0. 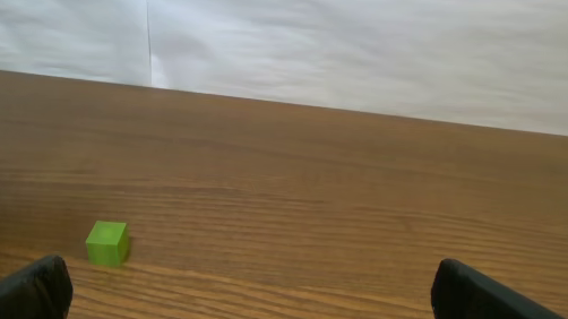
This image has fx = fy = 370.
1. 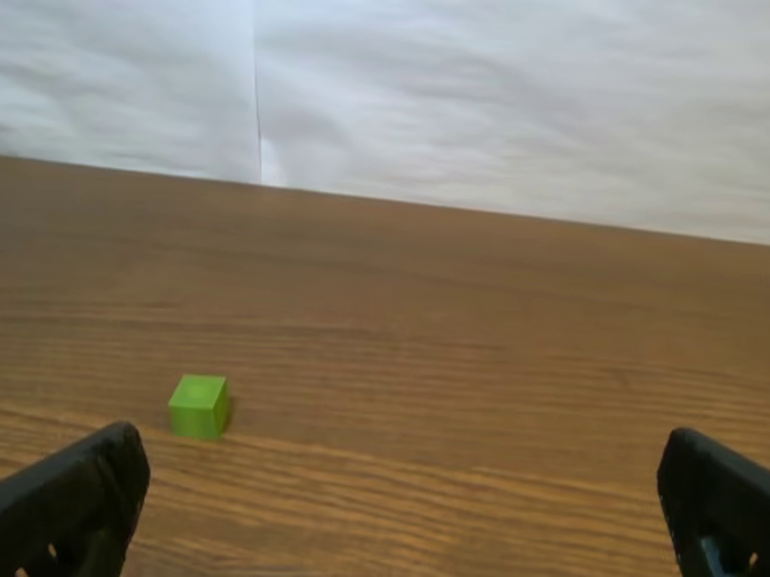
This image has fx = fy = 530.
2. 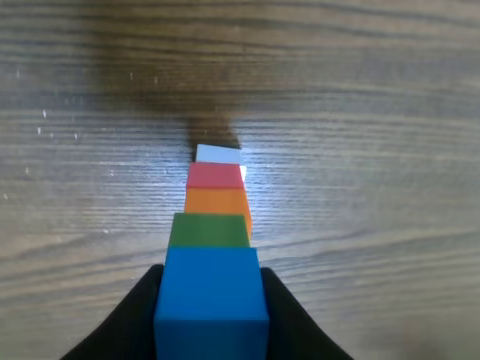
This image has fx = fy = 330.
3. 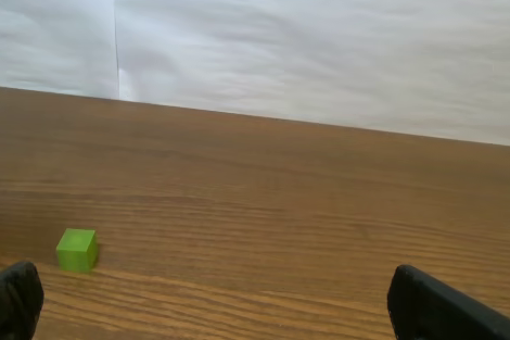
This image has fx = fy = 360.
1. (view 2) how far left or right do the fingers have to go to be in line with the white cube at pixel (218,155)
That's 0.3 centimetres to the right.
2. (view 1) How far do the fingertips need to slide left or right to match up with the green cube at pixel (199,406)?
12.0 centimetres to the left or so.
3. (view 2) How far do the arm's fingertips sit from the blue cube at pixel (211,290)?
Close to 1.6 centimetres.
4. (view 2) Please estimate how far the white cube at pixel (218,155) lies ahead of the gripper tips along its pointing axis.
9.9 centimetres more.
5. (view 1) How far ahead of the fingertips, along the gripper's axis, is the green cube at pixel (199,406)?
16.3 centimetres along the approach axis.
